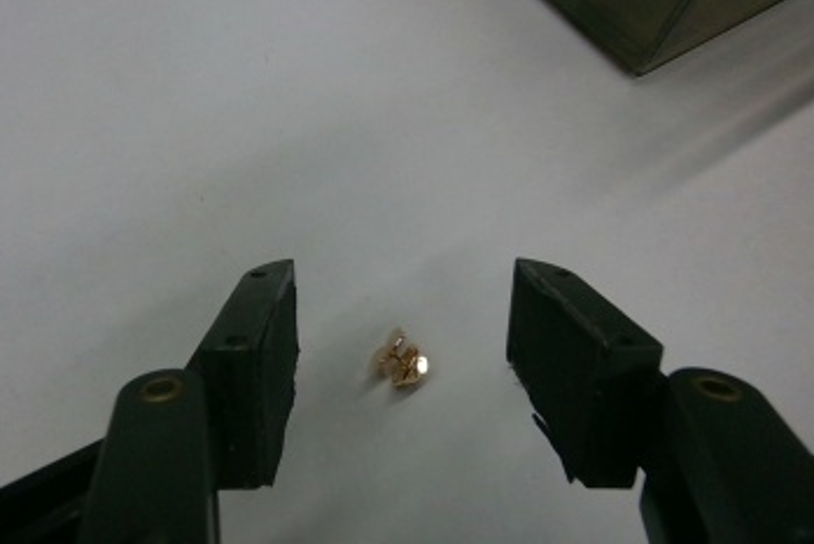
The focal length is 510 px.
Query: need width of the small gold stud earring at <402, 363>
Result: 12 millimeters
